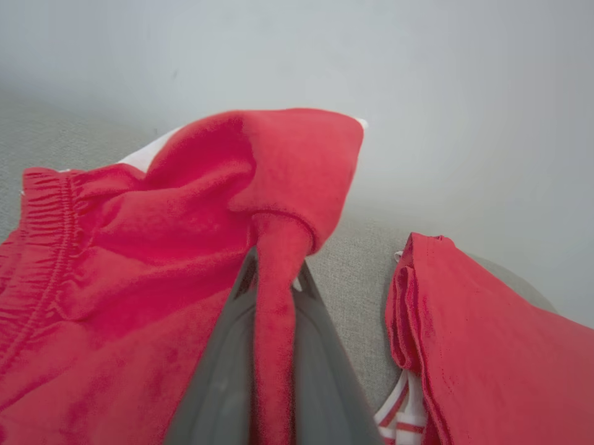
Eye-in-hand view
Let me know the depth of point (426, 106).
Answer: 0.379 meters.
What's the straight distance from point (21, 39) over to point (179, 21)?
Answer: 0.245 meters.
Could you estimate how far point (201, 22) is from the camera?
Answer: 0.363 meters.
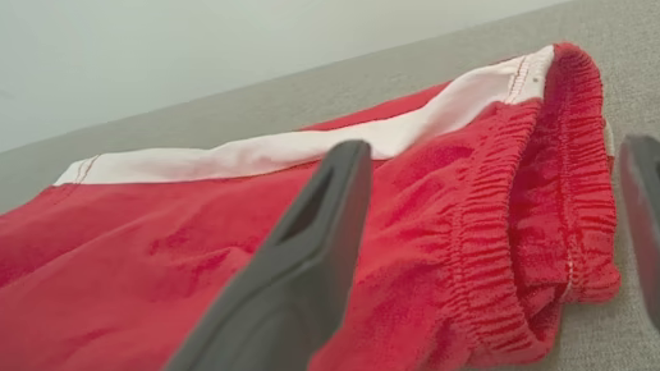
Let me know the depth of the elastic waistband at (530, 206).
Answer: 0.211 meters.
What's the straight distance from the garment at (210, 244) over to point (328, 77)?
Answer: 0.216 meters.
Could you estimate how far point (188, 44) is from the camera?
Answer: 0.769 meters.
